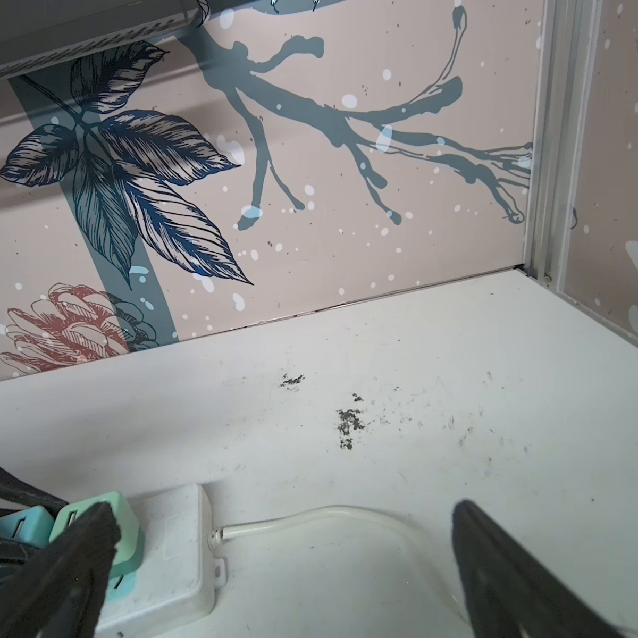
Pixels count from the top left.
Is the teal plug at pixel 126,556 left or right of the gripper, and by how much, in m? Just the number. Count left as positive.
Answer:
0.097
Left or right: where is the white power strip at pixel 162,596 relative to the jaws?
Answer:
left
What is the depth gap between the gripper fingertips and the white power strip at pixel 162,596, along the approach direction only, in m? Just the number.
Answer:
0.060
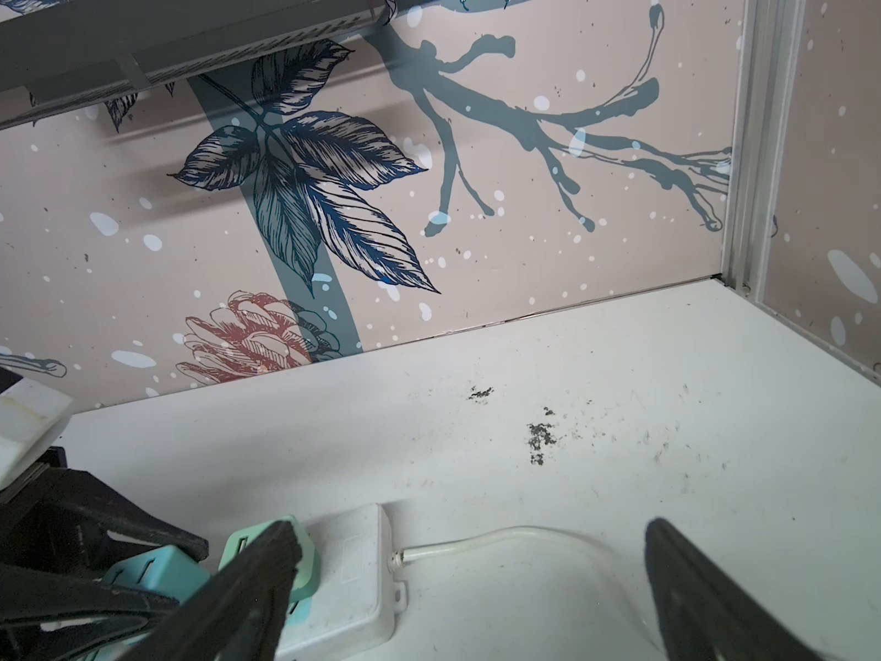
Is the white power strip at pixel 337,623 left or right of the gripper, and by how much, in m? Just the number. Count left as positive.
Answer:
0.075
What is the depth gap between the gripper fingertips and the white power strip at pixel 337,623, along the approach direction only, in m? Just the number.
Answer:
0.058
